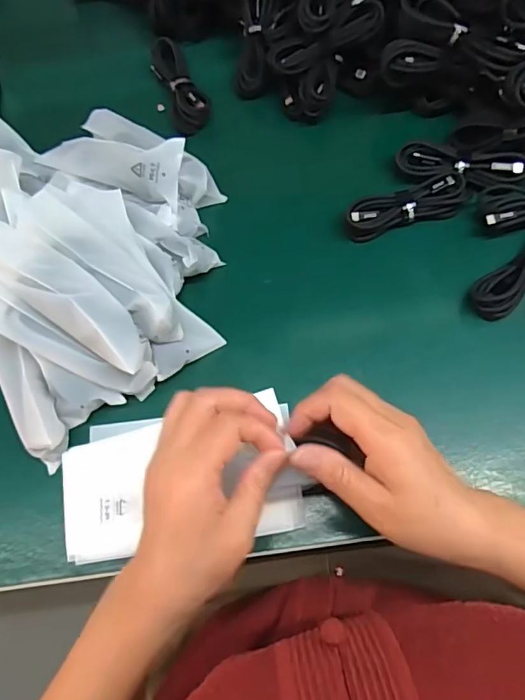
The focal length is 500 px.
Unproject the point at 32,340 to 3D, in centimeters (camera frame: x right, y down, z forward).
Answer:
(-17.5, -0.7, 38.1)

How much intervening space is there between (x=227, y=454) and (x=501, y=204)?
31.8 centimetres

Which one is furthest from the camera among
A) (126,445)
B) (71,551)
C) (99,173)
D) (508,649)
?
(99,173)

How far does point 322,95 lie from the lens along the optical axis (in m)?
0.467

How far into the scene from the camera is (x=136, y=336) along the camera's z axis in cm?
36.3

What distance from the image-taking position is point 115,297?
14.35 inches

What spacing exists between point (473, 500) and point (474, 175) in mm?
292

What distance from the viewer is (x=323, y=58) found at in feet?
1.549

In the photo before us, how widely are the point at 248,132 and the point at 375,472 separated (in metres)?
0.383

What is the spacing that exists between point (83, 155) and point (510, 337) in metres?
0.400

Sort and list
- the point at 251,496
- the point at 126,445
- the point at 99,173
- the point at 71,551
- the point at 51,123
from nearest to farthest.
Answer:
the point at 251,496, the point at 71,551, the point at 126,445, the point at 99,173, the point at 51,123

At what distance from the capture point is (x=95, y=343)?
357mm

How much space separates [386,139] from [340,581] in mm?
417

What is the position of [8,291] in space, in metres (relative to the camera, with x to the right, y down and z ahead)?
(-0.190, -0.044, 0.373)

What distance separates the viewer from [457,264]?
435 millimetres

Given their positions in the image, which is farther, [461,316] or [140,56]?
[140,56]

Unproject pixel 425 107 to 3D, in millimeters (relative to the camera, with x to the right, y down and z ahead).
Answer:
(158, -235, 483)

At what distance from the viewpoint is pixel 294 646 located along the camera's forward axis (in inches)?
9.31

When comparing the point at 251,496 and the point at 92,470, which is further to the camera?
the point at 92,470

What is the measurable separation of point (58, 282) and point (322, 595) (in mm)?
295

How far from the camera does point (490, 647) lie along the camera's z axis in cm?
21.4

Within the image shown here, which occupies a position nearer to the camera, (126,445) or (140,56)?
(126,445)

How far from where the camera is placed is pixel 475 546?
0.281 m
